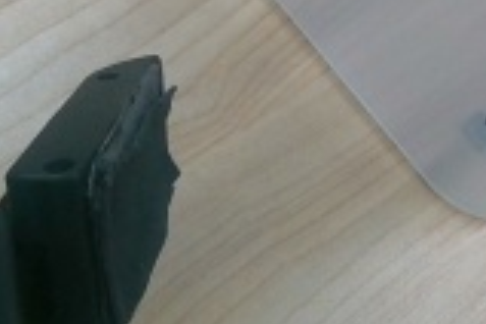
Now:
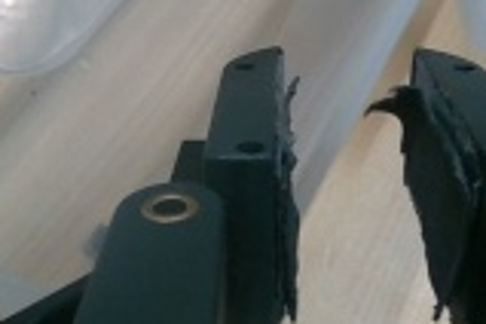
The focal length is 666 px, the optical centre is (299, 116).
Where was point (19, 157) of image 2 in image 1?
[424, 30]
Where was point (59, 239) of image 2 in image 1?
[443, 110]
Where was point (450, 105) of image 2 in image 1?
on the gripper
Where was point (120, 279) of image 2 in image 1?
on the gripper
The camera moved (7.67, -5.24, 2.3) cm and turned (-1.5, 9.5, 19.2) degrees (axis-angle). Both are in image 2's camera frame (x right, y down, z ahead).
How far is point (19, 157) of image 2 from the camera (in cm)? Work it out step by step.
In image 1: (424, 30)
Lens distortion: small
Without the rotation = (424, 30) rotated by (1.5, -9.5, -19.2) degrees = (277, -4)
Shift in x = 277 - 19 = 258 px
Pixels from centre = 277 - 299 = -22 px
Depth = (focal length * move right - pixels from centre * move ahead) / shift = (666 * 7.67 - (-22) * 2.3) / 258 = (5108.22 - (-50.6)) / 258 = 5158.82 / 258 = 20.0 cm
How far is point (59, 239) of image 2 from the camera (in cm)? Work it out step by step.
In image 1: (443, 110)
Lens distortion: small
Without the rotation = (443, 110) rotated by (1.5, -9.5, -19.2) degrees = (320, 65)
Shift in x = 320 - 59 = 261 px
Pixels from centre = 320 - 299 = 21 px
Depth = (focal length * move right - pixels from centre * move ahead) / shift = (666 * 7.67 - 21 * 2.3) / 261 = (5108.22 - 48.3) / 261 = 5059.92 / 261 = 19.4 cm
